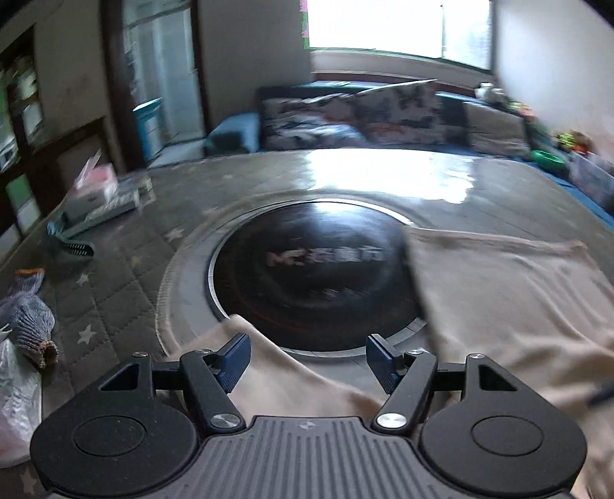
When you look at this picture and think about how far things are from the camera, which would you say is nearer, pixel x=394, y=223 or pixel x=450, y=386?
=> Pixel x=450, y=386.
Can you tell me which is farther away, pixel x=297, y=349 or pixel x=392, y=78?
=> Pixel x=392, y=78.
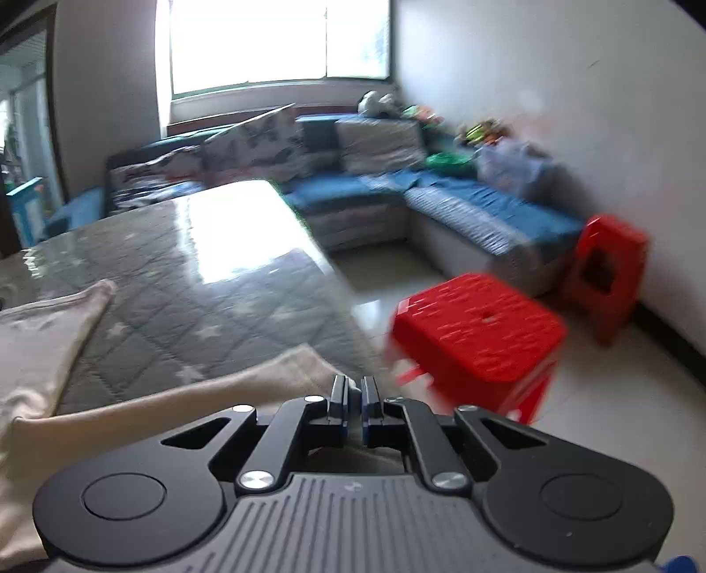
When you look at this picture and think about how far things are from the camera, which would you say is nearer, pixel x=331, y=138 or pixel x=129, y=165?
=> Pixel x=129, y=165.
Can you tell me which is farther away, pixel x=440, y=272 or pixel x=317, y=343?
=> Pixel x=440, y=272.
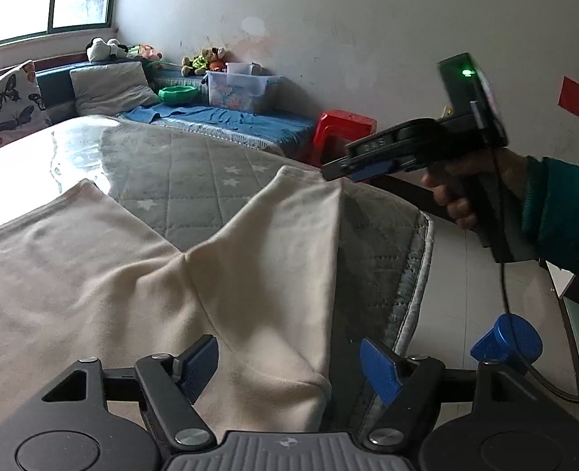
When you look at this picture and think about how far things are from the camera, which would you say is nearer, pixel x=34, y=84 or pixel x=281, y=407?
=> Pixel x=281, y=407.
